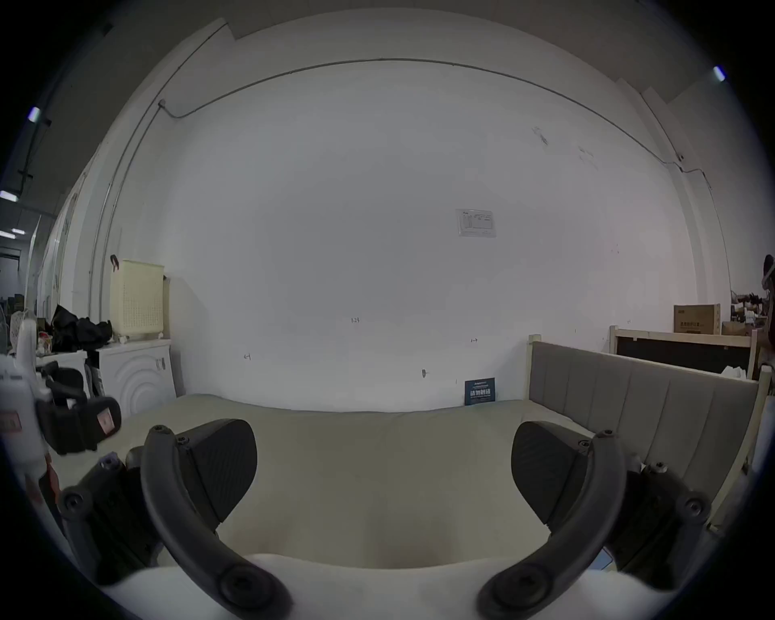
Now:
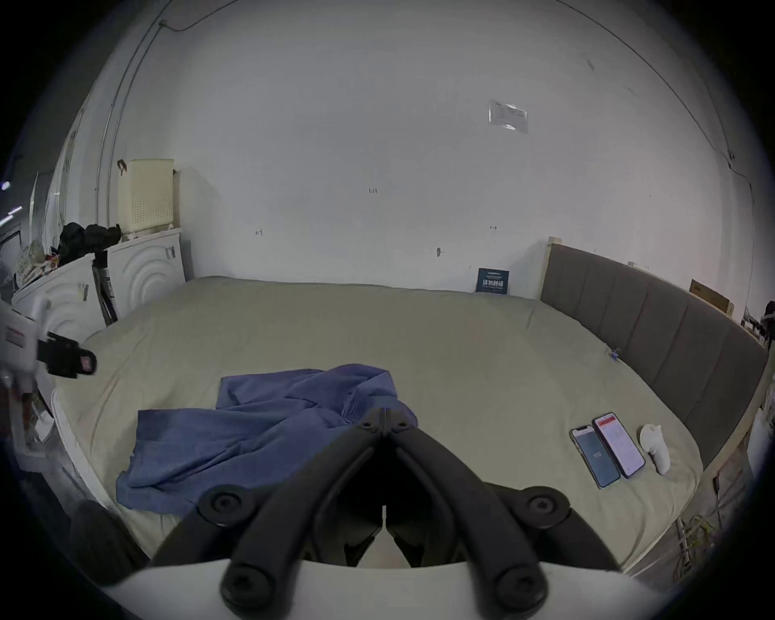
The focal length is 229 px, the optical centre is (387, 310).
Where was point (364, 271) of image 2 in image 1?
[353, 397]
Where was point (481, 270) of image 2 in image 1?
[467, 383]
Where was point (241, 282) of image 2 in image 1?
[232, 405]
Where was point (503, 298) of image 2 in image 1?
[493, 406]
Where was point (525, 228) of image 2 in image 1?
[505, 333]
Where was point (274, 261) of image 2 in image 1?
[263, 386]
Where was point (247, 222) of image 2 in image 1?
[235, 345]
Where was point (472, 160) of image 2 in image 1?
[447, 278]
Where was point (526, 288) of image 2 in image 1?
[514, 390]
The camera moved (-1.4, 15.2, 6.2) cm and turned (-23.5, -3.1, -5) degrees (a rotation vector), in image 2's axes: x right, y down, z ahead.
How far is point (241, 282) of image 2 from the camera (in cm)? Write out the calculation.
Same point in image 1: (232, 405)
Lens distortion: too large to triangulate
Depth: about 108.9 cm
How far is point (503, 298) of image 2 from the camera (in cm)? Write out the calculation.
Same point in image 1: (493, 406)
Lens distortion: too large to triangulate
Depth: about 102.8 cm
